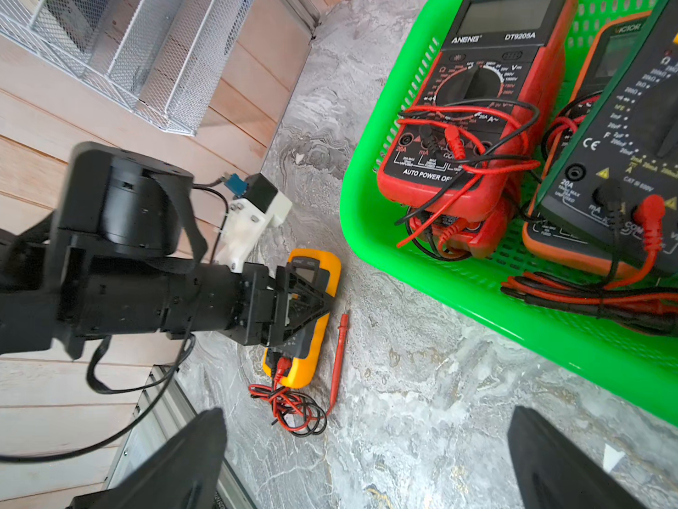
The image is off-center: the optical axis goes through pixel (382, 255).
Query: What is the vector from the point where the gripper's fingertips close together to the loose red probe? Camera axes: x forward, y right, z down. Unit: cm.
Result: 24.3, -3.3, 5.6
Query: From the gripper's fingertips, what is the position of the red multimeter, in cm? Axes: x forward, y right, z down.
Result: 12.4, 6.6, -16.2
